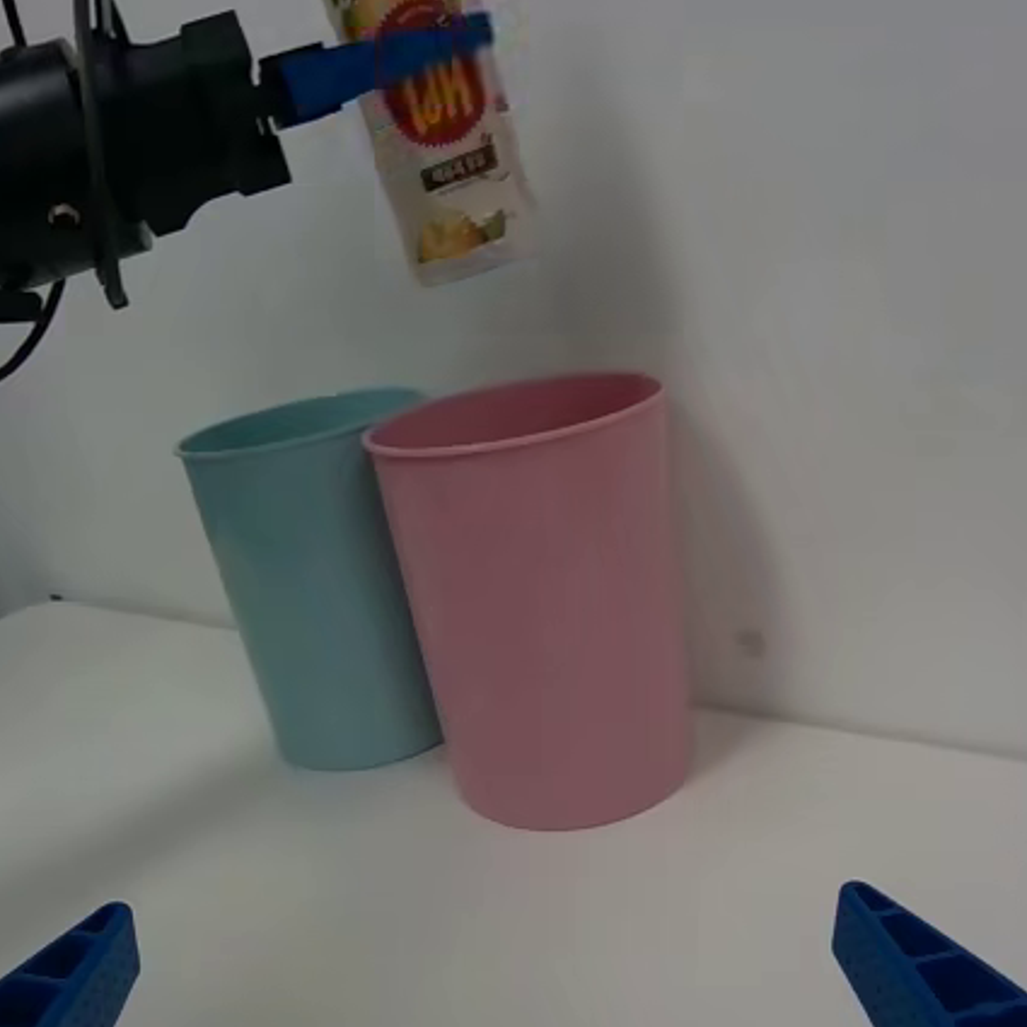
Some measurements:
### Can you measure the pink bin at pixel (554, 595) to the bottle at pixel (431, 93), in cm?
~22.1 cm

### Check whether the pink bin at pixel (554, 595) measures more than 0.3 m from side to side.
Nope.

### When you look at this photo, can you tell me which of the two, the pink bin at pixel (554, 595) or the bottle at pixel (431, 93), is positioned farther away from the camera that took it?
The pink bin is the more distant one.

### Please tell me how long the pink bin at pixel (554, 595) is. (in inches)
Estimated 10.4 in.

